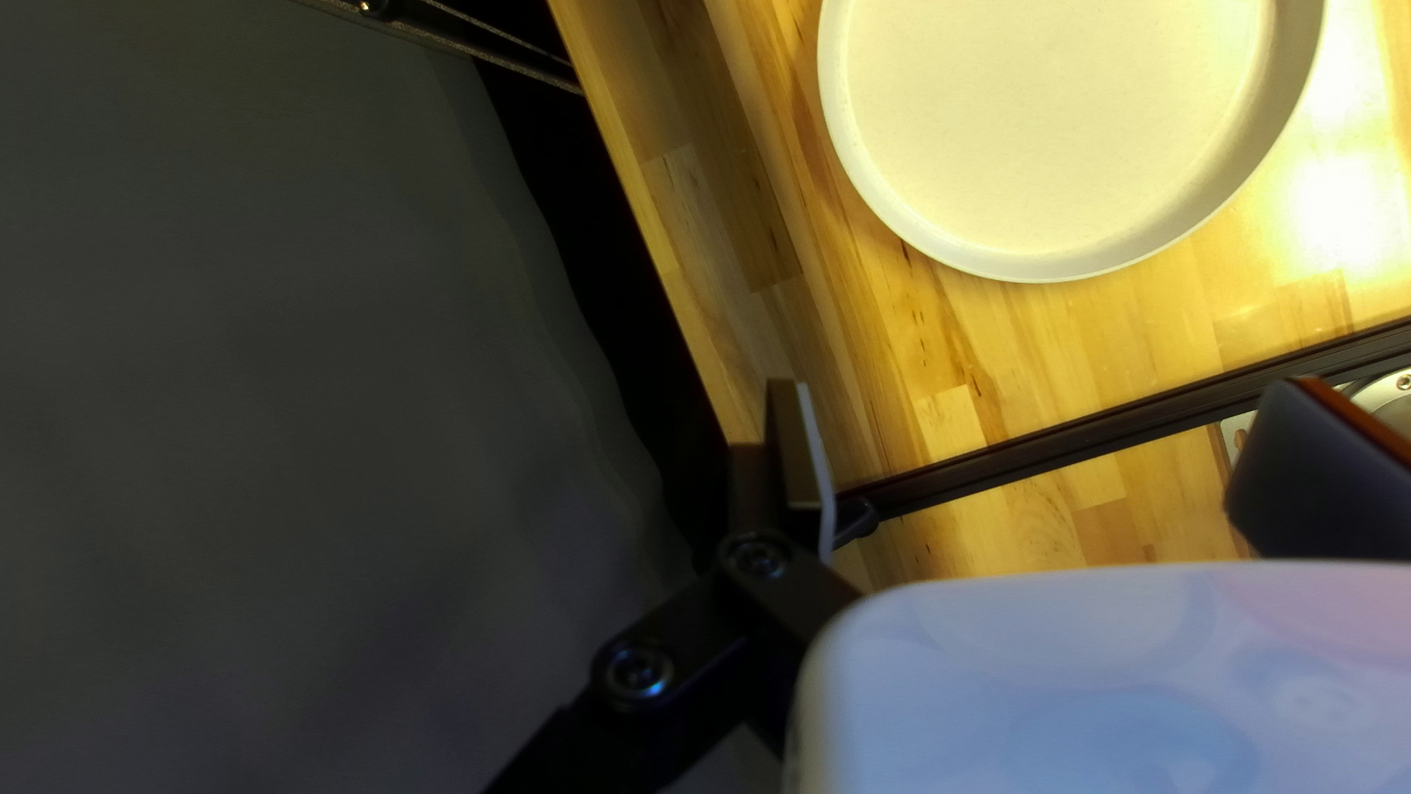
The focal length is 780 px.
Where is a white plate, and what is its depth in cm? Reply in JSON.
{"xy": [1037, 263], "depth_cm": 44.8}
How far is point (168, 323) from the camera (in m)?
0.344
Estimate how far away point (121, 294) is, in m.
0.331
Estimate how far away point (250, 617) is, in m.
0.335
